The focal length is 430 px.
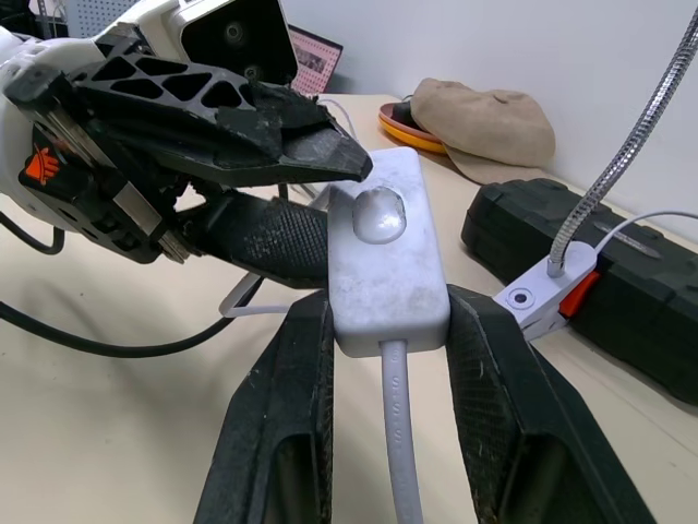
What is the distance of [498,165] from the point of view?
1.954 ft

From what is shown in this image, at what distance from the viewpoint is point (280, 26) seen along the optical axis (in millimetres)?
156

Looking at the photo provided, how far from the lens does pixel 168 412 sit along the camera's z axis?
0.215 metres

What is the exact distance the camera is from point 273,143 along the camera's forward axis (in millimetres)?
95

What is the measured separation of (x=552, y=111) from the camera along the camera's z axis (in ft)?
2.102

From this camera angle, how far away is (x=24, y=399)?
0.677 feet

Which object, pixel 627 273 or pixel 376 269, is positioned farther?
pixel 627 273

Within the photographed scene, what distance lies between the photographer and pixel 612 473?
0.180ft

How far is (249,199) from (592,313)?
27.2 cm

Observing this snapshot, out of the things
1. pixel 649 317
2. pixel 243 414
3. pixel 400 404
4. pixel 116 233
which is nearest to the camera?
pixel 243 414

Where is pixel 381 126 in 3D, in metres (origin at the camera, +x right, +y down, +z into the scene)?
(0.060, -0.215, 0.684)

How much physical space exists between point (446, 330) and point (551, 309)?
0.243 m

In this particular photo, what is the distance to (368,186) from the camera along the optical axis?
0.338 ft

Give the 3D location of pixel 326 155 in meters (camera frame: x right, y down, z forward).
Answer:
(-0.004, -0.025, 0.101)

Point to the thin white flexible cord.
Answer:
(401,437)

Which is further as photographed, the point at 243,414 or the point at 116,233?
the point at 116,233

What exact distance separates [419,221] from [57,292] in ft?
0.837

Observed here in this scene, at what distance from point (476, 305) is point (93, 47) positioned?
0.435ft
